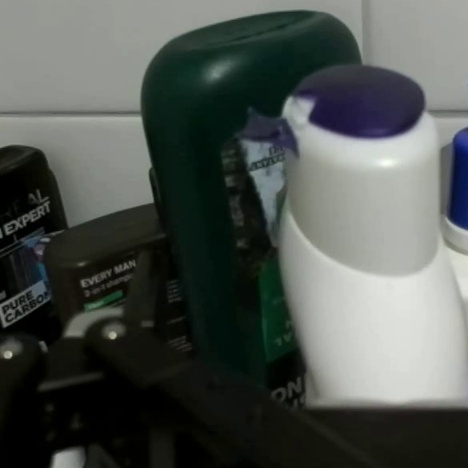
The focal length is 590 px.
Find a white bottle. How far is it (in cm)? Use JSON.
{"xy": [368, 281], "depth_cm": 11.7}
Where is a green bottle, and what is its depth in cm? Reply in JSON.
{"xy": [226, 70], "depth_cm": 18.2}
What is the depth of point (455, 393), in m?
0.121
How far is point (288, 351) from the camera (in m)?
0.234
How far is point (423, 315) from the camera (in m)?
0.116
